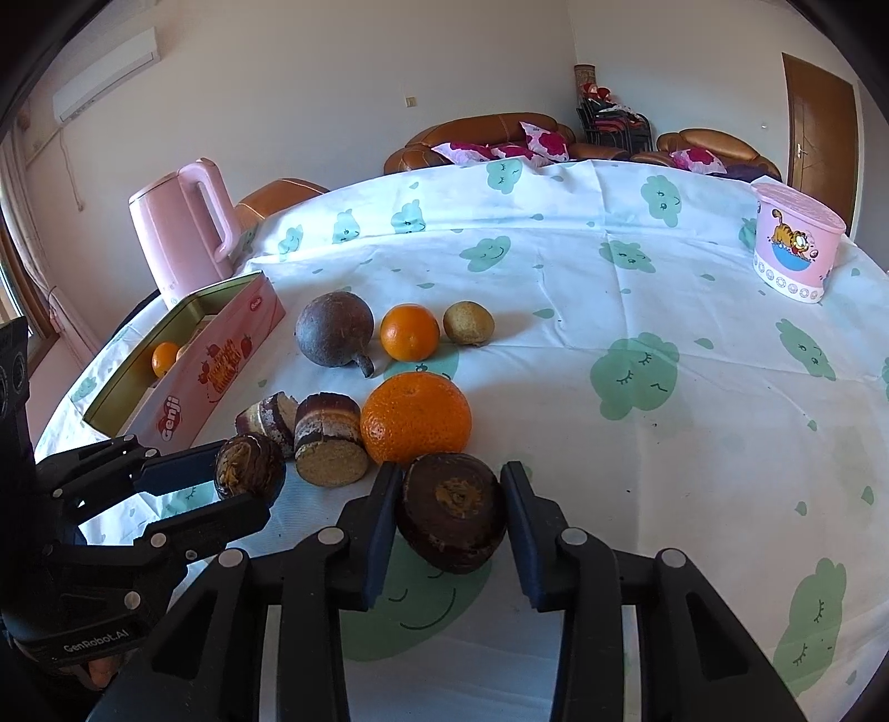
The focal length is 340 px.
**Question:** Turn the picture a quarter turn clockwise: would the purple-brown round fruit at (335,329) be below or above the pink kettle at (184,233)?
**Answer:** below

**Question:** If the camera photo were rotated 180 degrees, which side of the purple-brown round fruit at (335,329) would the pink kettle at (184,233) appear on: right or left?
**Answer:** right

